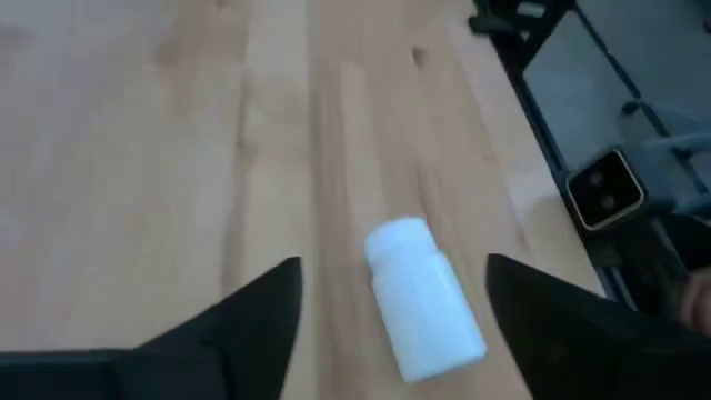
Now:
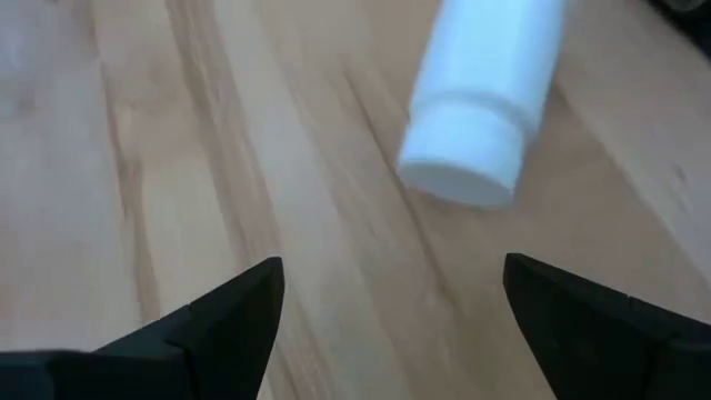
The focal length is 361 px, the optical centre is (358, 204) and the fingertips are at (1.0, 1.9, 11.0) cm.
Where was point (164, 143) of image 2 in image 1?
[281, 149]
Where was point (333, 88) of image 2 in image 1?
[407, 173]
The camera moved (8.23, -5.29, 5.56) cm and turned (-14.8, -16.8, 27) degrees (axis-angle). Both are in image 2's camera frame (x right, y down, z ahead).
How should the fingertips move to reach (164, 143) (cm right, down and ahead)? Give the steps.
Match in image 1: (281, 149)
Lens distortion: small
Without the rotation = (281, 149) rotated by (14.8, 16.8, -27) degrees = (344, 72)
Parallax in x = 344 - 164 = 180 px
Pixels from centre = 344 - 358 = -14 px
Depth = (focal length * move right - pixels from centre * move ahead) / parallax = (361 * 8.23 - (-14) * 5.56) / 180 = (2971.03 - (-77.84)) / 180 = 3048.87 / 180 = 16.9 cm
Right of the camera = (x - centre x) * depth / focal length = (164 - 358) * 16.9 / 361 = -9.1 cm
Down from the camera = (y - centre y) * depth / focal length = (143 - 204) * 16.9 / 361 = -2.9 cm
From the fingertips = (right, down, depth) - fingertips = (-9.1, -2.9, 16.9) - (1.0, 1.9, 11.0) = (-10.1, -4.8, 5.9) cm
Between the fingers? no
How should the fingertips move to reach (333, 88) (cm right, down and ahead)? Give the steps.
Match in image 1: (407, 173)
Lens distortion: small
Without the rotation = (407, 173) rotated by (14.8, 16.8, -27) degrees = (479, 21)
Parallax in x = 479 - 333 = 146 px
Pixels from centre = 479 - 358 = 121 px
Depth = (focal length * move right - pixels from centre * move ahead) / parallax = (361 * 8.23 - 121 * 5.56) / 146 = (2971.03 - 672.76) / 146 = 2298.27 / 146 = 15.7 cm
Right of the camera = (x - centre x) * depth / focal length = (333 - 358) * 15.7 / 361 = -1.1 cm
Down from the camera = (y - centre y) * depth / focal length = (88 - 204) * 15.7 / 361 = -5.0 cm
From the fingertips = (right, down, depth) - fingertips = (-1.1, -5.0, 15.7) - (1.0, 1.9, 11.0) = (-2.1, -6.9, 4.7) cm
Between the fingers? no
